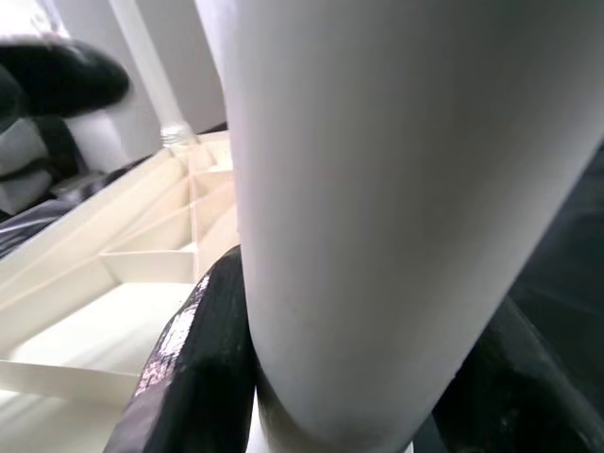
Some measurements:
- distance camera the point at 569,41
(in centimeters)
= 4.0
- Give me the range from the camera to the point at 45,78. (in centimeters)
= 14.0
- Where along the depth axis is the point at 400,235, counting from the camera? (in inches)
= 2.1
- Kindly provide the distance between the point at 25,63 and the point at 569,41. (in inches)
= 6.5
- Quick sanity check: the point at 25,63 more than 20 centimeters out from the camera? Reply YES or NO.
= NO.
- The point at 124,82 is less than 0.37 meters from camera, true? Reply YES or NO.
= YES.
